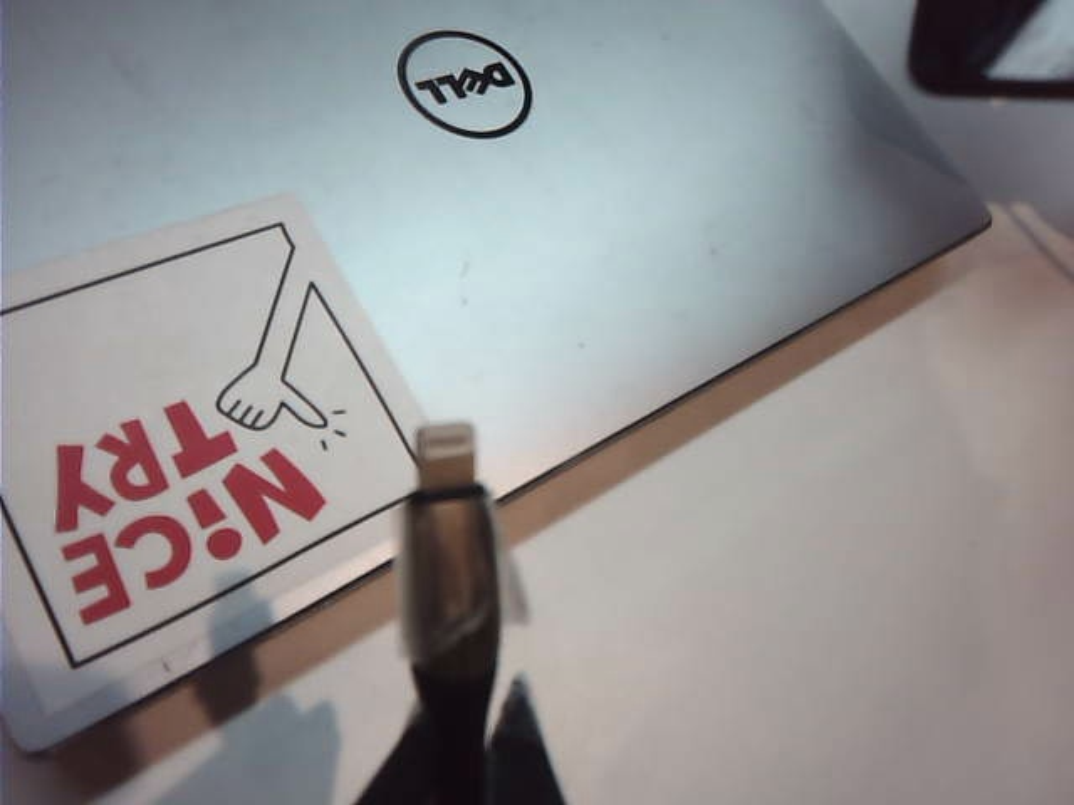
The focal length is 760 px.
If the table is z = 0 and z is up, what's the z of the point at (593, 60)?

1.9 centimeters.

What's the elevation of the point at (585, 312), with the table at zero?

1.9 centimeters.

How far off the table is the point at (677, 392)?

1.9 centimeters.

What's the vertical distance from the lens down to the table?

18.9 centimeters.

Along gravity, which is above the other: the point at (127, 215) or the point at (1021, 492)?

The point at (127, 215).

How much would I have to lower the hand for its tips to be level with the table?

8.9 centimeters.

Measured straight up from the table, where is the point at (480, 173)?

2.0 centimeters.

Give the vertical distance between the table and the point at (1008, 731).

0.0 centimeters.

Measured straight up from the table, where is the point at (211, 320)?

2.0 centimeters.

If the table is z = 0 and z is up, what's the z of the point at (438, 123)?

2.0 centimeters.

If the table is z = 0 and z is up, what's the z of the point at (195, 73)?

2.0 centimeters.

